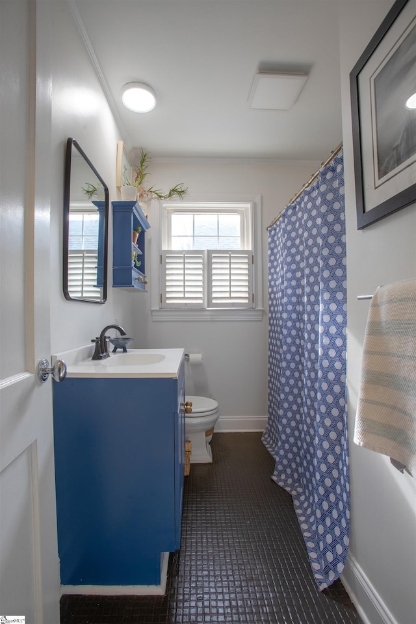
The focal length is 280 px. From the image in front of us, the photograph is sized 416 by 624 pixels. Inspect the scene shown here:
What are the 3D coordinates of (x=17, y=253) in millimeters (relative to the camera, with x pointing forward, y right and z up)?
(651, -446, 137)

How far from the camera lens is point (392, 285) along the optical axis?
0.70 metres

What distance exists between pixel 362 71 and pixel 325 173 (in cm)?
40

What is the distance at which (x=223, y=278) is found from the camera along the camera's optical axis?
2.58 metres

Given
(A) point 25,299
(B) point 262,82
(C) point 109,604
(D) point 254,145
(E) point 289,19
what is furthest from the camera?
(D) point 254,145

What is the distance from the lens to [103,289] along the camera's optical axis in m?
1.70

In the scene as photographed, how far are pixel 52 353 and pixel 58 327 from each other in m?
0.12

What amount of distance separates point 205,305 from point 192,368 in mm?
602

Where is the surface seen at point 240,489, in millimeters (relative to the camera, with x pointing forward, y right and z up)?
(1759, 207, -1122)

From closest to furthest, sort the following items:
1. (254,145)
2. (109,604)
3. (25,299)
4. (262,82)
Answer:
(25,299) → (109,604) → (262,82) → (254,145)

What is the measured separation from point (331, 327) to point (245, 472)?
1.27 m

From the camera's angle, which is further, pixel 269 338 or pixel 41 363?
pixel 269 338

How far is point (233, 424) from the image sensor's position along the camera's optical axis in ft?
8.45

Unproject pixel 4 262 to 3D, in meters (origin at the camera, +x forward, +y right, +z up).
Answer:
(0.60, -0.44, 0.11)

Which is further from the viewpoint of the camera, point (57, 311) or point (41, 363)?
point (57, 311)

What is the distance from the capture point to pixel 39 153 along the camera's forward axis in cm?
73

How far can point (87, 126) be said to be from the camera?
1.50m

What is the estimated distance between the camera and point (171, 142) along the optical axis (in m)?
2.33

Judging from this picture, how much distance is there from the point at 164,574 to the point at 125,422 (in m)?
0.71

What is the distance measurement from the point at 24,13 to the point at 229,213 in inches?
84.8

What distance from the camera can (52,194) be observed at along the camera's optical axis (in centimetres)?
114

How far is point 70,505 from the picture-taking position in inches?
42.8

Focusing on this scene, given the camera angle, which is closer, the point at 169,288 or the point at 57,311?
the point at 57,311
